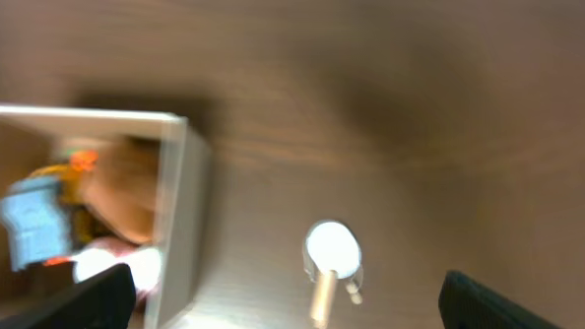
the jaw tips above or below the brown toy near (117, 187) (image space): Below.
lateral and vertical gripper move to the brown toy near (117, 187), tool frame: 5.8 in to the left; 2.1 in down.
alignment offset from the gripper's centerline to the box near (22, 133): 10.5 in to the left; 0.9 in down.
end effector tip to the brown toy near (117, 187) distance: 9.2 in.
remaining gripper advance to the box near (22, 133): 9.3 in.
